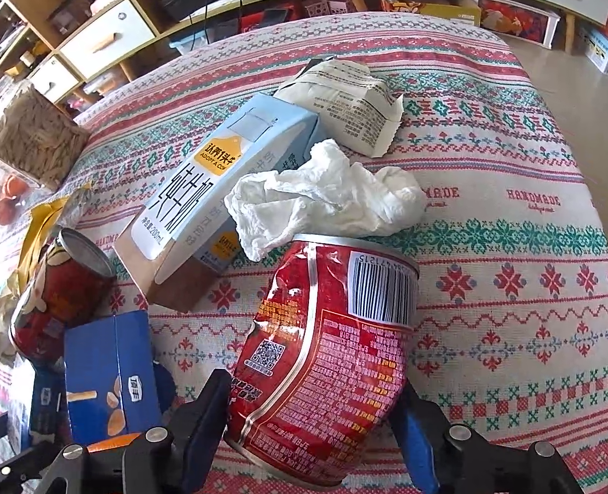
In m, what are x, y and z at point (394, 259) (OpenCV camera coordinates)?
(0.030, 0.004, 0.098)

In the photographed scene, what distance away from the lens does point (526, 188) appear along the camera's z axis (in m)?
0.14

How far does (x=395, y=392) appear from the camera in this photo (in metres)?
0.08

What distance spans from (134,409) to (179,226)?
95mm

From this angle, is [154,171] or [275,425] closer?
[275,425]

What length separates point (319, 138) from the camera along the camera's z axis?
0.494 feet

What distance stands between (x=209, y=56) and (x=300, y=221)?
0.27 m

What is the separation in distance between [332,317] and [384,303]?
0.056ft

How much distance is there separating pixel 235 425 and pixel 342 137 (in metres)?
0.15

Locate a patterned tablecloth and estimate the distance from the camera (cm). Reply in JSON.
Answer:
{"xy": [505, 225], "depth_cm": 13.0}

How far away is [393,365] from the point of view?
8.6cm

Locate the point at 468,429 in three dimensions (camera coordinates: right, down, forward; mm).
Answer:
(47, 50, 67)

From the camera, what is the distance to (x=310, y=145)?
0.15m

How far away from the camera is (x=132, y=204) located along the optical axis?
20.3 cm

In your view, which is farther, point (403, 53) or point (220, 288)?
point (403, 53)

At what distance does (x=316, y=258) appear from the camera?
0.10m

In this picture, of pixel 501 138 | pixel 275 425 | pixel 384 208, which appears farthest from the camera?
pixel 501 138

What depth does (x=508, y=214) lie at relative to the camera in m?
0.13
